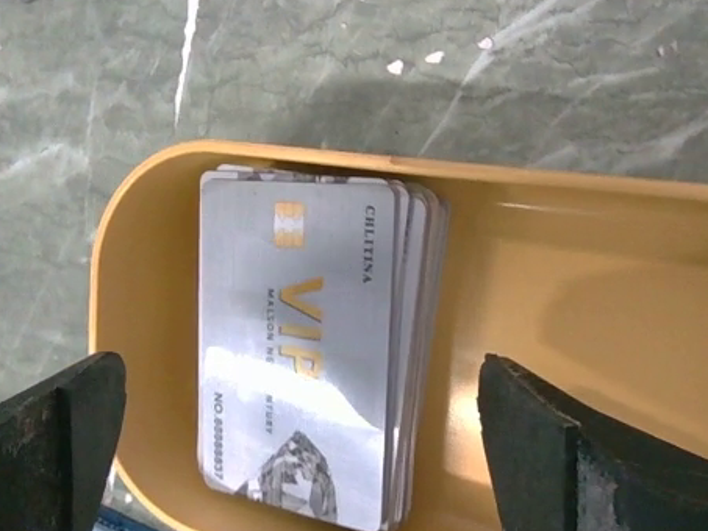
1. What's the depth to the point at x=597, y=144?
6.5 inches
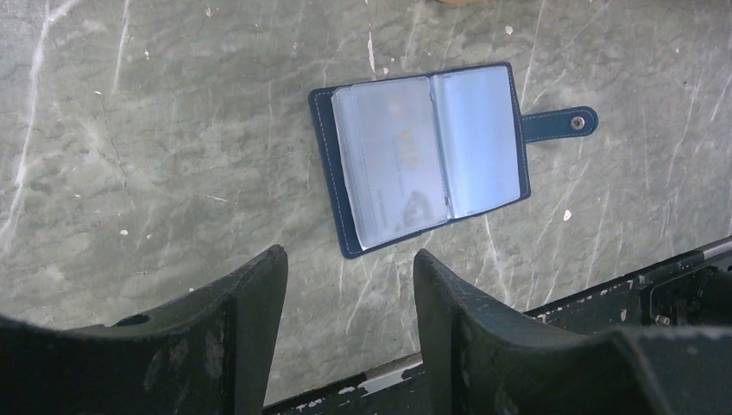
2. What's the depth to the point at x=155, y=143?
7.4 inches
